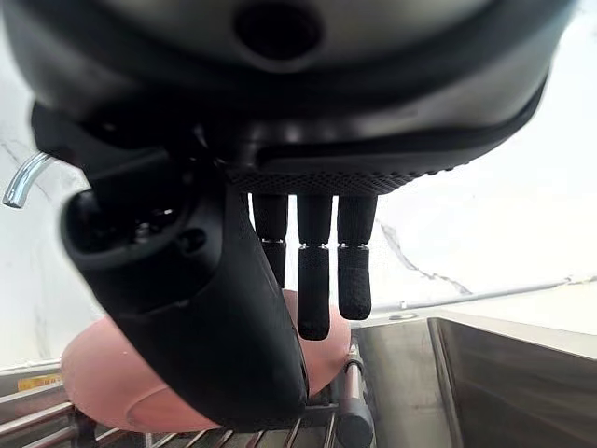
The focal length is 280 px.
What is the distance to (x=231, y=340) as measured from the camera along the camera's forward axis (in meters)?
0.062

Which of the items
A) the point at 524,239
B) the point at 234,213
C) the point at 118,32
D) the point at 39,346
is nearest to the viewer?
the point at 118,32

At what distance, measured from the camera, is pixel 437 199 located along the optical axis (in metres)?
0.446

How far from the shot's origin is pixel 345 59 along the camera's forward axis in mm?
44

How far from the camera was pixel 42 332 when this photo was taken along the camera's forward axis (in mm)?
588

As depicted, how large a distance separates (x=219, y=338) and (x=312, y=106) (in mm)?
49

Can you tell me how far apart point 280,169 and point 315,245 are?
0.266 ft

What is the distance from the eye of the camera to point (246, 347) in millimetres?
66

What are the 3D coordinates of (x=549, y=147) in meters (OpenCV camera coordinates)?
(0.370, -0.127, 0.413)

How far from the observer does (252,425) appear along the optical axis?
77 mm

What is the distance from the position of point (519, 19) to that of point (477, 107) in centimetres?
1.3

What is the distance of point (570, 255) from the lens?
15.37 inches

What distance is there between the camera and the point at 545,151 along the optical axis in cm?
41.4

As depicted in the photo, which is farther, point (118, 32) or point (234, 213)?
point (234, 213)

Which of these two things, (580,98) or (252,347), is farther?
(580,98)

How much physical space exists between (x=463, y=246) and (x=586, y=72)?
1.043ft

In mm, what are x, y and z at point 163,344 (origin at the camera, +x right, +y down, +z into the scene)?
(-26, 22, 55)
